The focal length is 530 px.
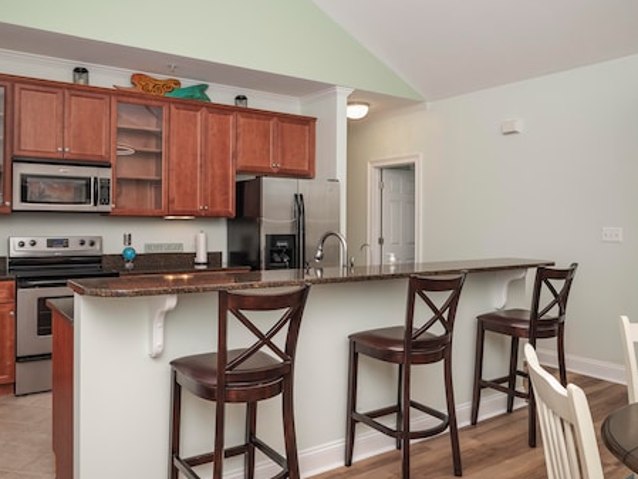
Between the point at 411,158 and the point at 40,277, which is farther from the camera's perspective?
the point at 411,158

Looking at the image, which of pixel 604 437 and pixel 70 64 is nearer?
pixel 604 437

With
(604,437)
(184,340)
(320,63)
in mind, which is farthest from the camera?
(320,63)

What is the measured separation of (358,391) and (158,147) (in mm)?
2861

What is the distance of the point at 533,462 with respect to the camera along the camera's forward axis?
2885 millimetres

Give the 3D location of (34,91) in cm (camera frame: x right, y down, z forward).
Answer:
(-220, -114, 406)

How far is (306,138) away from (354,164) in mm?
1644

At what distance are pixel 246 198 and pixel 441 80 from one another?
234cm

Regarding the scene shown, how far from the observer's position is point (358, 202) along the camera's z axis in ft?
22.8

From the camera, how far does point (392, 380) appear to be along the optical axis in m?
3.10

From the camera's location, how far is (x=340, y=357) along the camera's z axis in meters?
2.88

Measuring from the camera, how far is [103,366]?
85.7 inches

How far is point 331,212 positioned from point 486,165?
1657 mm

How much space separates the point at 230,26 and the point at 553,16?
2.59 m

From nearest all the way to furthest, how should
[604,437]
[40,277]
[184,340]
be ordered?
[604,437]
[184,340]
[40,277]

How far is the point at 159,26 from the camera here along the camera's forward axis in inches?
161

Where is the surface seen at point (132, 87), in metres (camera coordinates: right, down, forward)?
(-1.67, -1.36, 4.71)

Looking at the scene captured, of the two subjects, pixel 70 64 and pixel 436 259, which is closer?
pixel 70 64

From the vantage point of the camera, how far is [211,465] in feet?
7.98

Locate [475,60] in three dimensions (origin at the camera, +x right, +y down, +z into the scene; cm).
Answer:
(146, -167, 493)

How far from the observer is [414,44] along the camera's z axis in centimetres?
499

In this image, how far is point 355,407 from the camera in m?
2.86

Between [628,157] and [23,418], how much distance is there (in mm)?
4866
